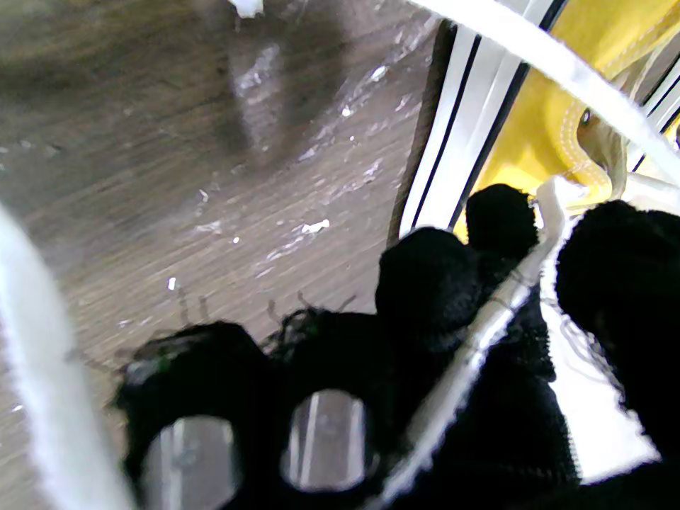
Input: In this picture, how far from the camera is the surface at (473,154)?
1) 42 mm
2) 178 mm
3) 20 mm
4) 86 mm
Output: 2)
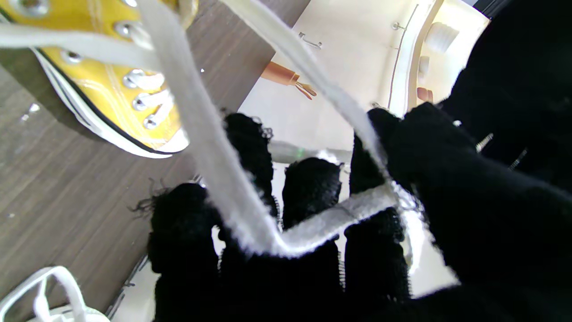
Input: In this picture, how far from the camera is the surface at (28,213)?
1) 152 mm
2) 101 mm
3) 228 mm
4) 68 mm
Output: 1)
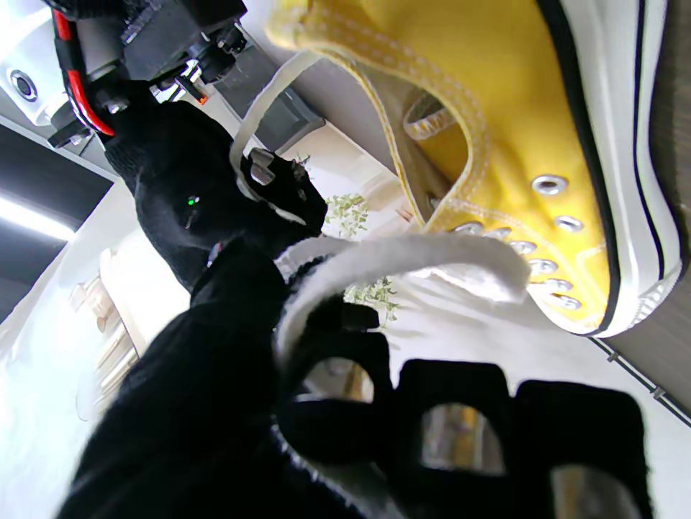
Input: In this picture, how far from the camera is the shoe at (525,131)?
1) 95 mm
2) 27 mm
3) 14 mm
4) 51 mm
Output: 1)
